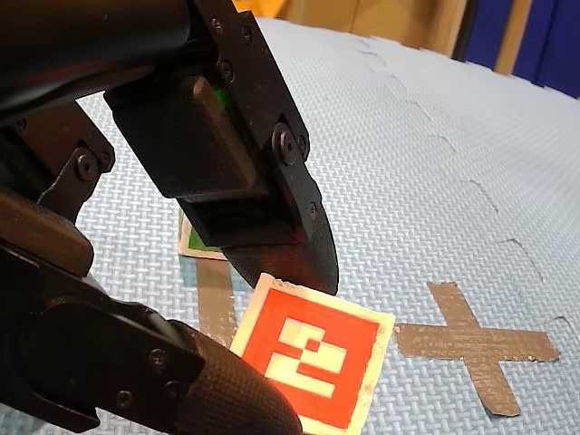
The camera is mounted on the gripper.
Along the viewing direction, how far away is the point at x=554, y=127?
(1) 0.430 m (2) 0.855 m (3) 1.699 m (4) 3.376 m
1
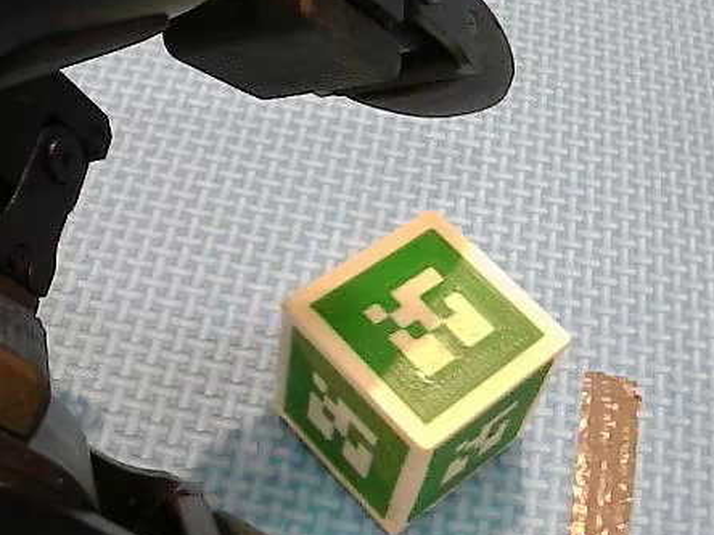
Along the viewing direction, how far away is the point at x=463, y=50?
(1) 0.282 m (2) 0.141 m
2
